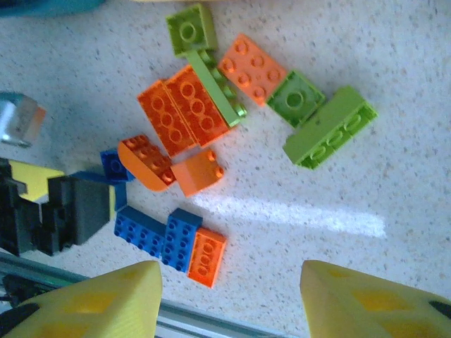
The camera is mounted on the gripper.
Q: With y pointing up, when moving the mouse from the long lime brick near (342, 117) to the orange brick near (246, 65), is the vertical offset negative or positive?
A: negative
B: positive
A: B: positive
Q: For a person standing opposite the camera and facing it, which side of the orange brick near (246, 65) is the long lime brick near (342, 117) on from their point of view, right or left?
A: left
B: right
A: A: left
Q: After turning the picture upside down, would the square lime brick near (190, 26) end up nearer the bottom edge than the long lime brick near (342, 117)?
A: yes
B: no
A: A: yes
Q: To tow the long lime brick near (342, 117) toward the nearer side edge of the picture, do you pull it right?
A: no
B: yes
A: B: yes
